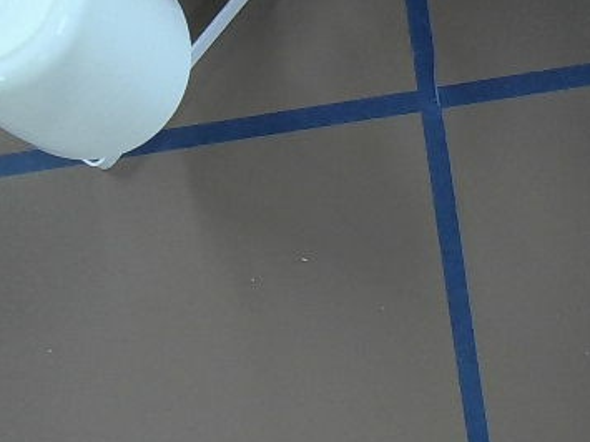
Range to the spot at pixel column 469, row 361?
346 mm

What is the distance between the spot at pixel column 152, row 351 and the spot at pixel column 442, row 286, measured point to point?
138 mm

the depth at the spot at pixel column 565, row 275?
344 mm

